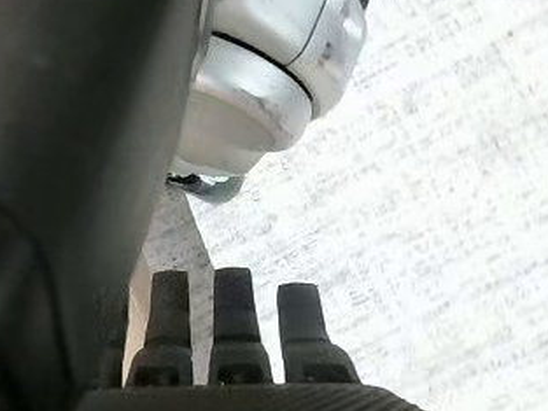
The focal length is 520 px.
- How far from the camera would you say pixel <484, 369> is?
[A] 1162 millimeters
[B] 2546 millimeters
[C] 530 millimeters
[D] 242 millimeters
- C
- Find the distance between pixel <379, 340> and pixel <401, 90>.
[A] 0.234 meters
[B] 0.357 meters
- A
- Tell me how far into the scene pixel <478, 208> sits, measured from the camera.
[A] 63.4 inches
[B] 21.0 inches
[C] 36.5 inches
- B
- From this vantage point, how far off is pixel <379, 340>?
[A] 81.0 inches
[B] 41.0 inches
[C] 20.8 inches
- C
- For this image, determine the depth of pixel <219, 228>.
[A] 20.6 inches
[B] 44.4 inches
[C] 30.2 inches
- A
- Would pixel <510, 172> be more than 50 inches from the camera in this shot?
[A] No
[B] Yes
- A
